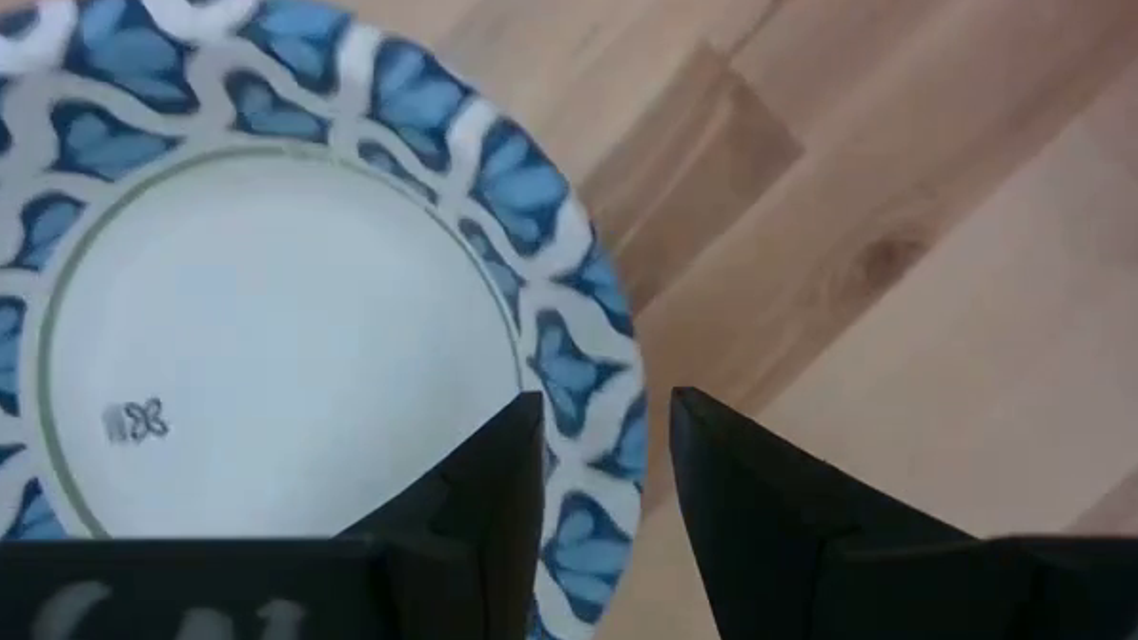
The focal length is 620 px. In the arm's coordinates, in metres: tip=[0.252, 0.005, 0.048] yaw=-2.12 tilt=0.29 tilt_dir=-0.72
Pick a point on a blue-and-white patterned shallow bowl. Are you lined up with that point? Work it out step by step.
Blue-and-white patterned shallow bowl: pixel (111, 82)
Spot straight below the gripper: (591, 395)
Error right in the picture ≈ -0.099 m
Error up in the picture ≈ 0.066 m
Picture right, in the arm's axes = (cos(yaw), sin(yaw)) = (cos(-2.12), sin(-2.12)) = (-0.522, -0.853)
Picture up, in the arm's axes = (-sin(yaw), cos(yaw)) = (0.853, -0.522)
Move = error right × picture right + error up × picture up = -0.099 × (-0.522, -0.853) + 0.066 × (0.853, -0.522) = (0.108, 0.050) m
New position = tip + move = (0.252, 0.005) + (0.108, 0.050) = (0.360, 0.055) m
Distance to move = √(0.108² + 0.050²) = 0.119 m
Lined up (within 0.02 m)? 0.119 ≥ 0.02, so no
